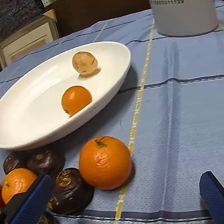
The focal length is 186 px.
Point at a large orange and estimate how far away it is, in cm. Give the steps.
Pixel: (105, 162)
Edge pixels: (105, 135), (105, 190)
Size in the image = 190 - 135 = 55 px
Real size ~ 4.4 cm
Depth = focal length * real size / size in the image = 186 * 4.4 / 55 = 14.9 cm
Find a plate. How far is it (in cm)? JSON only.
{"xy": [17, 127], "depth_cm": 25.9}
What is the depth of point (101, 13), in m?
1.016
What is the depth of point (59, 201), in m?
0.138
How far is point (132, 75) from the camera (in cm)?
27.4
